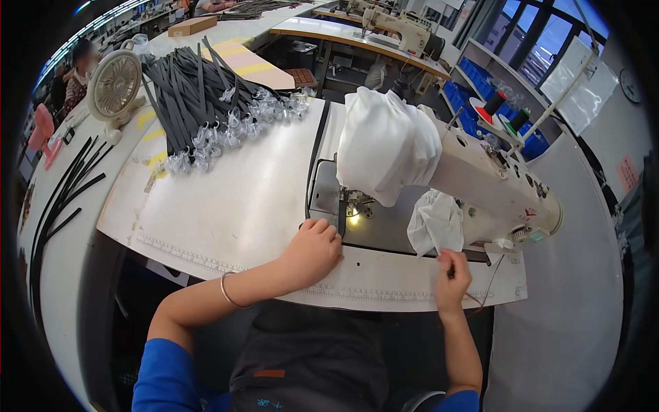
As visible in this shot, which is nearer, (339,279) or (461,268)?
(461,268)

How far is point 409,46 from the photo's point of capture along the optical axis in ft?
3.340

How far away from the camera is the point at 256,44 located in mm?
861

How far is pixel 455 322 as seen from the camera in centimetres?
27.8

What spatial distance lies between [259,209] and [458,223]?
404mm

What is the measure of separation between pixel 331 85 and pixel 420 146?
1.725 m

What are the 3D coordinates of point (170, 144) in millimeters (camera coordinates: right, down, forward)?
(-377, -136, 356)

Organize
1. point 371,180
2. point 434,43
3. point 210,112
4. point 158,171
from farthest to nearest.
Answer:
point 434,43
point 210,112
point 158,171
point 371,180

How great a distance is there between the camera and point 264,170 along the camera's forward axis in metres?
0.406

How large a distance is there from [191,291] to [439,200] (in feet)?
1.517

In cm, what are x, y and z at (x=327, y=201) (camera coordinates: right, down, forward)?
(-1.6, -0.6, 40.5)

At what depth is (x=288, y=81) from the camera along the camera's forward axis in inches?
22.71

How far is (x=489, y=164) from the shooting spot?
0.781ft

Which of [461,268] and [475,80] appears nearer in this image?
[461,268]

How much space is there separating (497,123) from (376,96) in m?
0.490

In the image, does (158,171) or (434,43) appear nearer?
(158,171)

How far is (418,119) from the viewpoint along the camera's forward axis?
0.235 m

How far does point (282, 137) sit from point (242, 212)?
8.15 inches

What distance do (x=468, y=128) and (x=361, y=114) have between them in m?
2.003

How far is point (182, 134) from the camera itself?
1.203ft

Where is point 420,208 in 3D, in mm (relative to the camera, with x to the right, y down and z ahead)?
(189, 8, 445)

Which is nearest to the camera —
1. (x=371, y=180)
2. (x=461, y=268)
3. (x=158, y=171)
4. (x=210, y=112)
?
(x=371, y=180)

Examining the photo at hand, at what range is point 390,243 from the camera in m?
0.392
